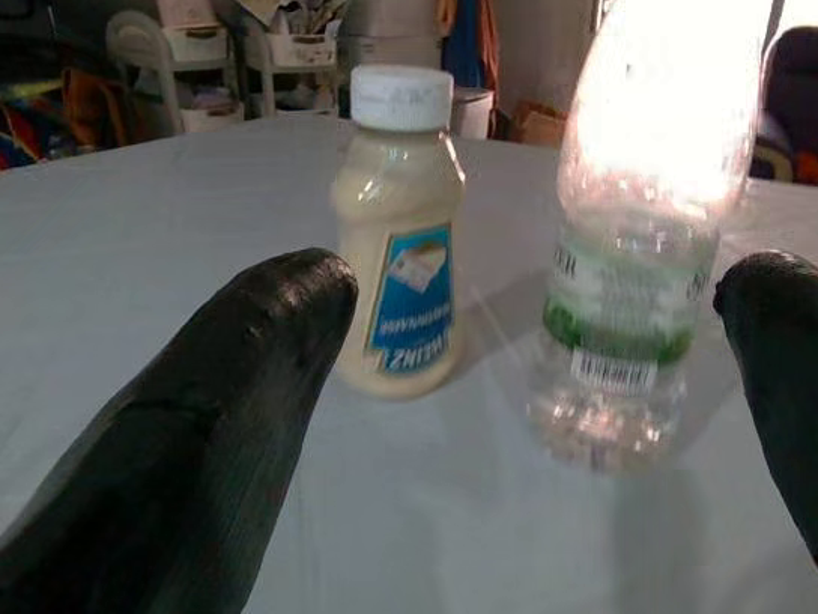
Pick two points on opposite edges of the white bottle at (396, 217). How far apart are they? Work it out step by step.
Physical span ≈ 14.0 cm
Endpoints: (392, 396), (401, 66)
Span in the image = √((401 − 392)² + (396 − 66)²) = 330 px
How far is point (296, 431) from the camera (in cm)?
8.2
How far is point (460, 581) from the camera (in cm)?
18.7
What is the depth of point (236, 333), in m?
0.07
